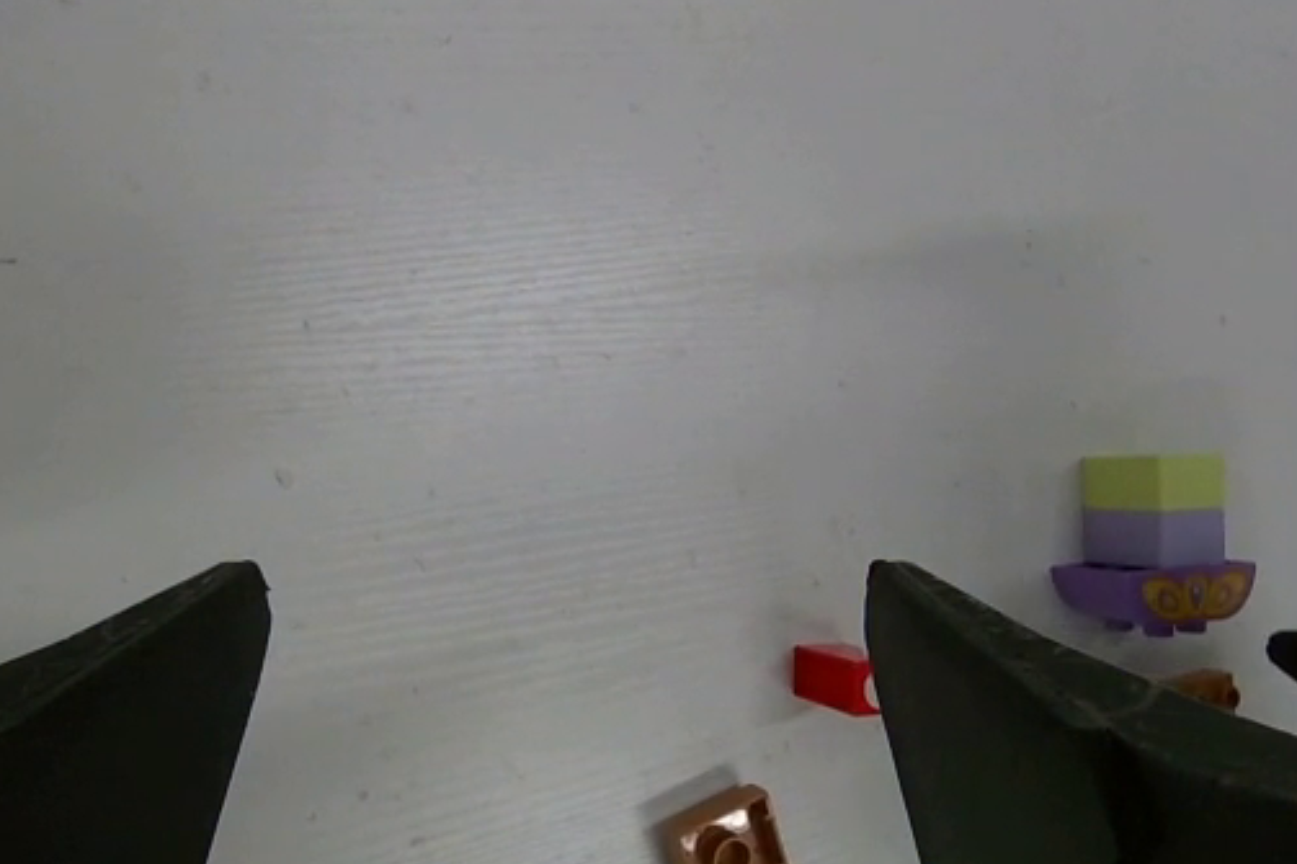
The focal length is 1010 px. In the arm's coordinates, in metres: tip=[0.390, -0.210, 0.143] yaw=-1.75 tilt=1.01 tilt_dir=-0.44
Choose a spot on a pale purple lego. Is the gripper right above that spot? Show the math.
Pale purple lego: pixel (1120, 537)
Where the gripper would land: (394, 566)
Gap right in the picture: about 0.245 m
Gap up in the picture: about 0.007 m
Picture right, in the arm's axes = (cos(yaw), sin(yaw)) = (cos(-1.75), sin(-1.75)) = (-0.178, -0.984)
Picture up, in the arm's axes = (-sin(yaw), cos(yaw)) = (0.984, -0.178)
Move = gap right * picture right + gap up * picture up = 0.245 * (-0.178, -0.984) + 0.007 * (0.984, -0.178) = (-0.037, -0.242) m
Goal = tip + move = (0.390, -0.210) + (-0.037, -0.242) = (0.353, -0.452) m
Distance to move = sqrt((-0.037)^2 + (-0.242)^2) = 0.245 m
Lined up (within 0.02 m)? 0.245 >= 0.02, so no
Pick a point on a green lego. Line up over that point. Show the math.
Green lego: pixel (1120, 483)
Where the gripper would land: (394, 566)
Gap right in the picture: about 0.245 m
Gap up in the picture: about 0.025 m
Picture right, in the arm's axes = (cos(yaw), sin(yaw)) = (cos(-1.75), sin(-1.75)) = (-0.178, -0.984)
Picture up, in the arm's axes = (-sin(yaw), cos(yaw)) = (0.984, -0.178)
Move = gap right * picture right + gap up * picture up = 0.245 * (-0.178, -0.984) + 0.025 * (0.984, -0.178) = (-0.019, -0.246) m
Goal = tip + move = (0.390, -0.210) + (-0.019, -0.246) = (0.371, -0.456) m
Distance to move = sqrt((-0.019)^2 + (-0.246)^2) = 0.247 m
Already lined up (within 0.02 m)? 0.247 >= 0.02, so no
